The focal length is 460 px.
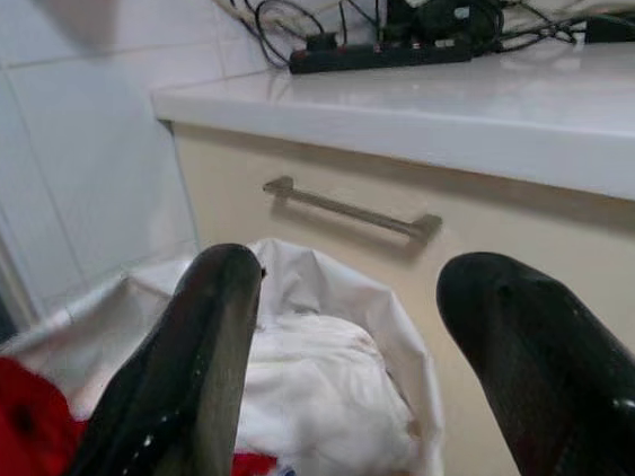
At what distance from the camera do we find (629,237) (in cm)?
24.3

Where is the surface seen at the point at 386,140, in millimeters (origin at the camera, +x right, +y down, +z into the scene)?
(51, -72, 335)

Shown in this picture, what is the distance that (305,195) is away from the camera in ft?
1.401

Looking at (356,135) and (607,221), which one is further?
(356,135)

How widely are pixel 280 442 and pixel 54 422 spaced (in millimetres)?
220

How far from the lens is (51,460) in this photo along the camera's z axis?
362mm

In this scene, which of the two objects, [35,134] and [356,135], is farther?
[35,134]

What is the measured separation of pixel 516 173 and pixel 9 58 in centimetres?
52.3

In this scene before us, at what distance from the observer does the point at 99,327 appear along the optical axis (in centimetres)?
45.2

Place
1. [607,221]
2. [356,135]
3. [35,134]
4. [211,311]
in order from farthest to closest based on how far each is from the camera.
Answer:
1. [35,134]
2. [356,135]
3. [607,221]
4. [211,311]

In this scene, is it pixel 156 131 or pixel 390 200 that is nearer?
pixel 390 200

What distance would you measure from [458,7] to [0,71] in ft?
1.948

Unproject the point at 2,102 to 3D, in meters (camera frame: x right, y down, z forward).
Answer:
(-0.343, -0.148, 0.494)

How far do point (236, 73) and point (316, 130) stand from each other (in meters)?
0.343

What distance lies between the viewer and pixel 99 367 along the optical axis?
457 mm

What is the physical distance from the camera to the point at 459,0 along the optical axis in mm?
662

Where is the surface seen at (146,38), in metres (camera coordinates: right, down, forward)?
(-0.218, -0.253, 0.576)

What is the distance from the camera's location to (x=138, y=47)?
0.572m

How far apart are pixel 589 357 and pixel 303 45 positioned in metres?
0.730

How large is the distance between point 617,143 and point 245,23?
573 millimetres

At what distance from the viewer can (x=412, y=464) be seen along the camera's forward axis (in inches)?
12.70

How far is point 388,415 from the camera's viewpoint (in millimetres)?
344

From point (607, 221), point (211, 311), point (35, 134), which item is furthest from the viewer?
point (35, 134)
